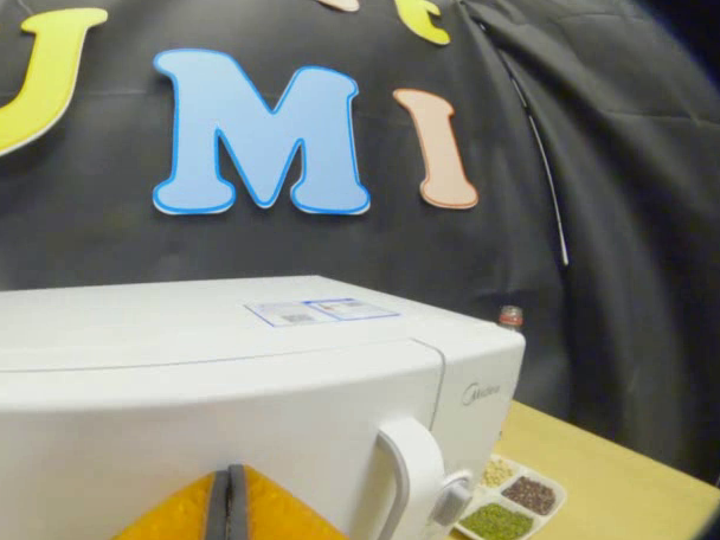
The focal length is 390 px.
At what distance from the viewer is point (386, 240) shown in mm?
681

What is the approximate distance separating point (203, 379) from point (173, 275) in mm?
405

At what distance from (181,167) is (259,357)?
0.437 m

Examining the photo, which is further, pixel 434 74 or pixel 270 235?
pixel 434 74

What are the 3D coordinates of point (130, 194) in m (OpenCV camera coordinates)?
(-0.295, -0.124, 0.430)

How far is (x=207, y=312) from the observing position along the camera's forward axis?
22.0 cm

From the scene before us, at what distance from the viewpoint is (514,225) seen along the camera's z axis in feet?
3.032

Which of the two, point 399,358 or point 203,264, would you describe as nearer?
point 399,358

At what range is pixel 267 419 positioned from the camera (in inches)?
4.93

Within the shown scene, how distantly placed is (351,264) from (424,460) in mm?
507

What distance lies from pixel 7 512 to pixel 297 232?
544mm

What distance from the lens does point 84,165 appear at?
388mm

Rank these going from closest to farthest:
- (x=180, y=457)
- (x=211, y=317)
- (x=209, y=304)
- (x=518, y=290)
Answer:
(x=180, y=457) < (x=211, y=317) < (x=209, y=304) < (x=518, y=290)

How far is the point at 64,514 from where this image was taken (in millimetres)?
84

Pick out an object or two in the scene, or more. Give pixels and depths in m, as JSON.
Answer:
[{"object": "white microwave oven", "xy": [122, 405], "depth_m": 0.097}]

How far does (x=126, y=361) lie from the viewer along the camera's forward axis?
12.4cm

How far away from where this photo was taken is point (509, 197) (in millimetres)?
925

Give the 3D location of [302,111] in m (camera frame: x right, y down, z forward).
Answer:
(-0.074, -0.302, 0.587)
